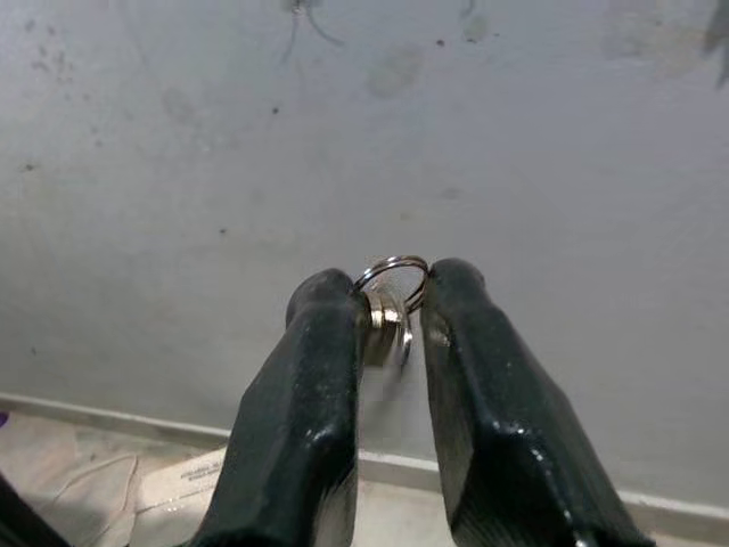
please estimate depth for the spot at (314, 386)
(in meters) Digits only.
0.061

Is the separation between the spot at (206, 156) and the camera under 1.3m? True or false?
true

is the spot at (551, 103) closer than 0.3m to the camera
True or false?
false

in the picture how much farther away the spot at (175, 136) is than the spot at (345, 90)
(in meters) Digits only.
0.136

